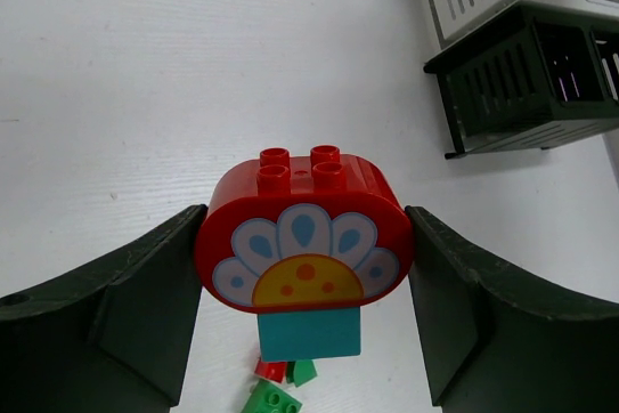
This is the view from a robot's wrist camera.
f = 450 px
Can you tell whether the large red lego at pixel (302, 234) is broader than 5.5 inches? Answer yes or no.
no
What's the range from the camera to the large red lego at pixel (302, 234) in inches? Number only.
5
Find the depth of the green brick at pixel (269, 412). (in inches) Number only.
12
